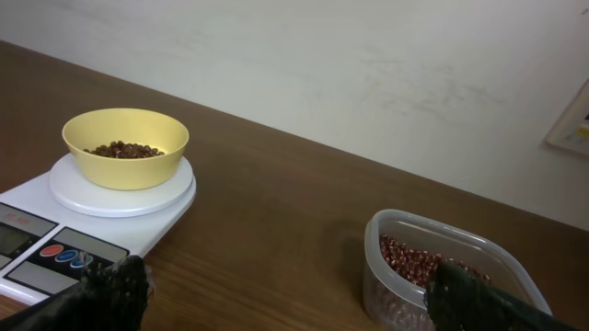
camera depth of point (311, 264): 33.5cm
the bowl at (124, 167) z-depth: 28.0cm
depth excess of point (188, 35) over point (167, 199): 28.6cm
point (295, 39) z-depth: 56.0cm
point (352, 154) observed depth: 62.8cm
